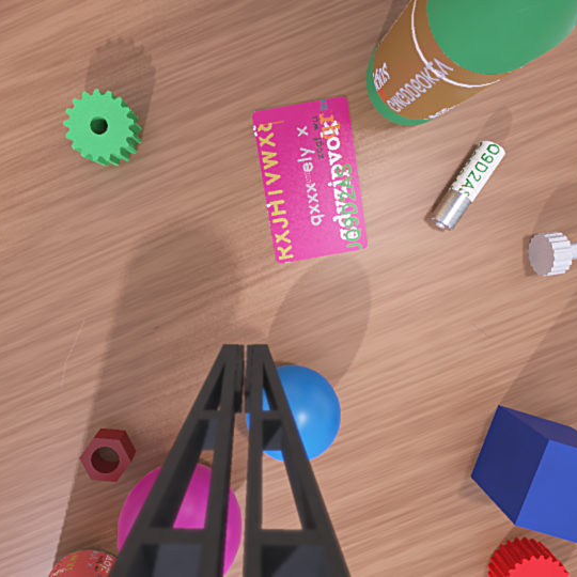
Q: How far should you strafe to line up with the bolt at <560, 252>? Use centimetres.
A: Looks like 16.3 centimetres to the right.
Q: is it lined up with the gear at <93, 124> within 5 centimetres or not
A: no
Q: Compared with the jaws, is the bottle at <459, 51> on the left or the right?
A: I'm going with right.
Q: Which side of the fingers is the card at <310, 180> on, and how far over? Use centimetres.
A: Something like 3.0 centimetres to the right.
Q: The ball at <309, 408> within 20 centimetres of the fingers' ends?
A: yes
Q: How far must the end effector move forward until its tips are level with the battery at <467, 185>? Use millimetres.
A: 159 millimetres ahead.
